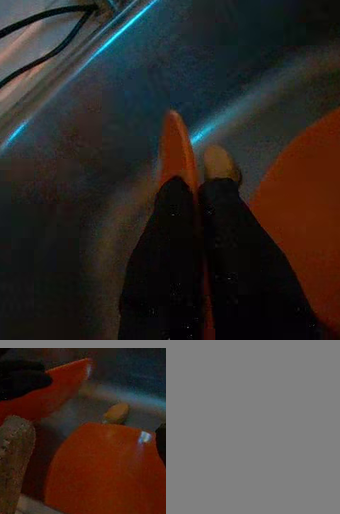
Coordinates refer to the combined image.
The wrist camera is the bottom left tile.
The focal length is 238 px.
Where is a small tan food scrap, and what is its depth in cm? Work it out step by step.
Location: (116, 412)
Edges: (105, 412), (128, 414)
Size in the image = √((128 - 105)² + (414 - 412)²) = 23 px
True size ≈ 4.5 cm
Depth = focal length × true size / size in the image = 238 × 4.5 / 23 = 46.6 cm
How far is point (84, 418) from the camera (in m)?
0.47
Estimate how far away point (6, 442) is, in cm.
7.7
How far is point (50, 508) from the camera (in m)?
0.14
